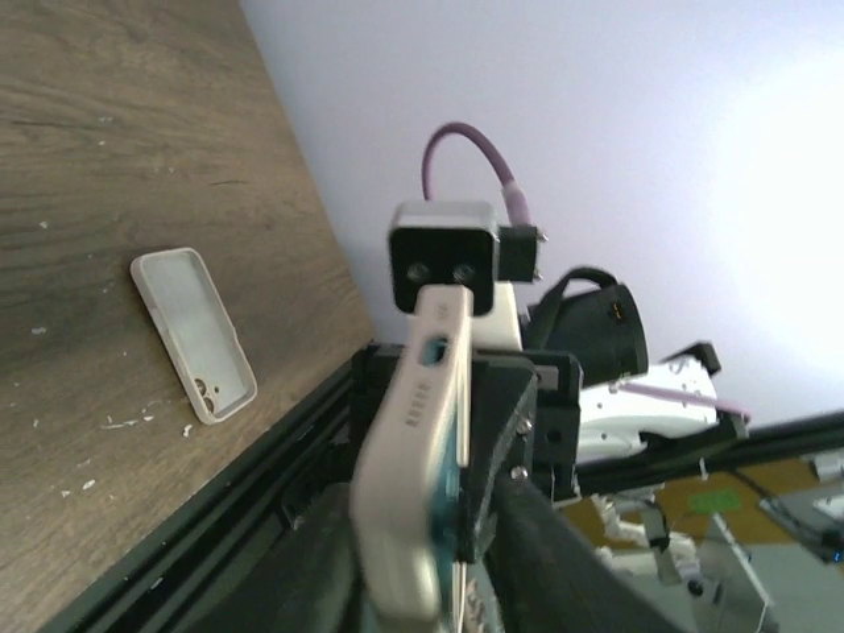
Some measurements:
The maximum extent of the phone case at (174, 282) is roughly 6 in.
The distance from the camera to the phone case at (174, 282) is 17 in.
